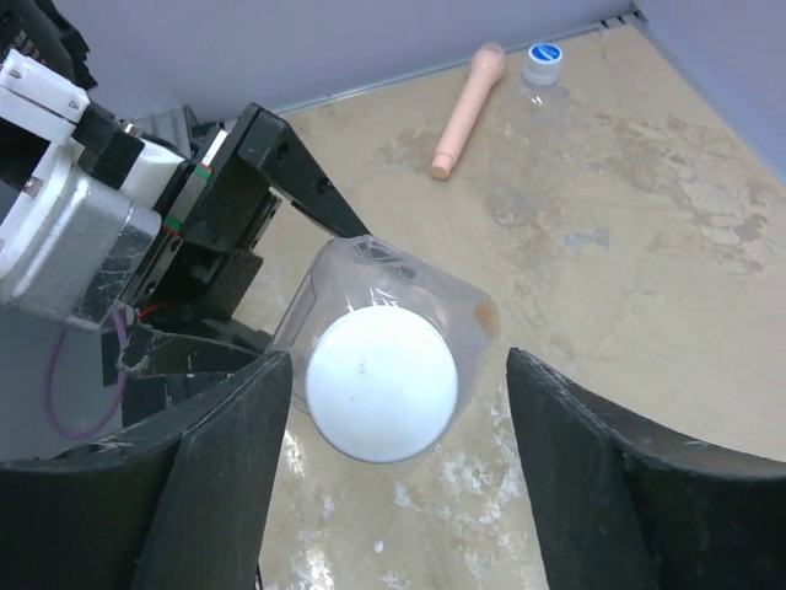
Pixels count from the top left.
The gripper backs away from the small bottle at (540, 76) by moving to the left.
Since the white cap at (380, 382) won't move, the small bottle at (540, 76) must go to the left in the image to meet it.
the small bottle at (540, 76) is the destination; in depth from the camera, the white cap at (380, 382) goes farther
